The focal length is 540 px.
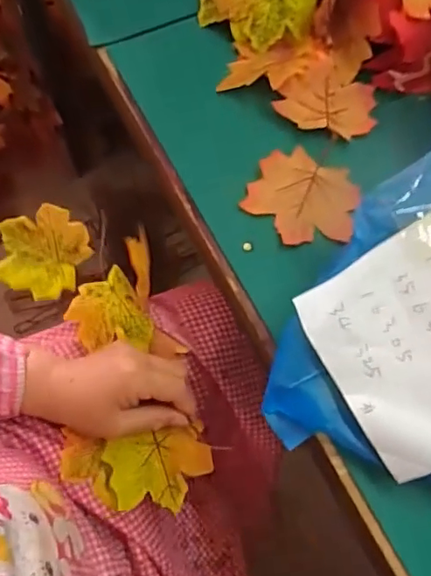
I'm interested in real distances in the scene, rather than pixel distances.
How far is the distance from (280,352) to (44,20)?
836mm

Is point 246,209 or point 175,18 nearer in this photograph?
point 246,209

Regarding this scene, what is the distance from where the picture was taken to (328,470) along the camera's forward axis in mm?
380

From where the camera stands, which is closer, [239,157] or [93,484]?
[93,484]

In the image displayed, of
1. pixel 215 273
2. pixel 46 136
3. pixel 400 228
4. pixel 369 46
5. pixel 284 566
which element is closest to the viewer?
pixel 400 228

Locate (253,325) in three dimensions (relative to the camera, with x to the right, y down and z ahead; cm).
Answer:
(2.9, 2.9, 41.1)

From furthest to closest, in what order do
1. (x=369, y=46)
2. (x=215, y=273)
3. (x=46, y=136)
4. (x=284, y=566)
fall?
(x=46, y=136) > (x=284, y=566) > (x=369, y=46) > (x=215, y=273)

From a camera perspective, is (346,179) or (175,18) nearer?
(346,179)

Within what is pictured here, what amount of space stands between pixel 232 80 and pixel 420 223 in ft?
0.771

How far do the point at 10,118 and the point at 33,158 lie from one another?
0.101 meters

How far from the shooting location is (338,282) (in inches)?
14.32

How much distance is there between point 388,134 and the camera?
1.559 feet

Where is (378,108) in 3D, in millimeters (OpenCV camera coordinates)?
(148, -163, 499)

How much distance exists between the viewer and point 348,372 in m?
0.356

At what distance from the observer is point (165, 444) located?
0.469 meters

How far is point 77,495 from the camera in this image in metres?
0.437

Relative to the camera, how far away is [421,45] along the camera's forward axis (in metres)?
0.486

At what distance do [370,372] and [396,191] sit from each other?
0.123 metres

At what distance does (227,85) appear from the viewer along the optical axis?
0.490 metres

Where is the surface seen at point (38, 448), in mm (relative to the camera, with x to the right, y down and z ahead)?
(-148, 134, 440)

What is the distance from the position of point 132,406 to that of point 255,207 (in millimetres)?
190

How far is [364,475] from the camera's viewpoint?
0.361 metres

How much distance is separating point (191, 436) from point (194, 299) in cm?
13.2
